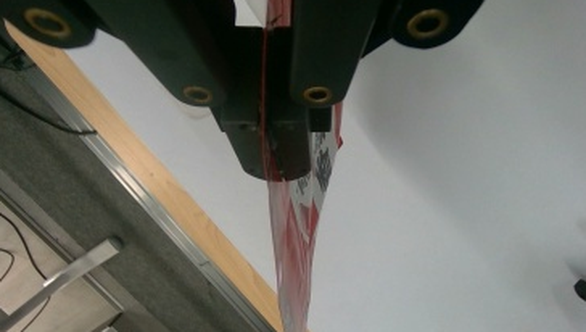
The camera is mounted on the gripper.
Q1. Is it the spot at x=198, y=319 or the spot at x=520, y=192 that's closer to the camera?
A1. the spot at x=520, y=192

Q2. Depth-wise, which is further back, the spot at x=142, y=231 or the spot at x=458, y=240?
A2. the spot at x=142, y=231

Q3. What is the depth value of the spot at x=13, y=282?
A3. around 1.69 m

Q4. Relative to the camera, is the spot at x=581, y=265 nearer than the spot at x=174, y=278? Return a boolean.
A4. true

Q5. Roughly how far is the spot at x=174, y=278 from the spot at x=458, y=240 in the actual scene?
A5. around 1.31 m

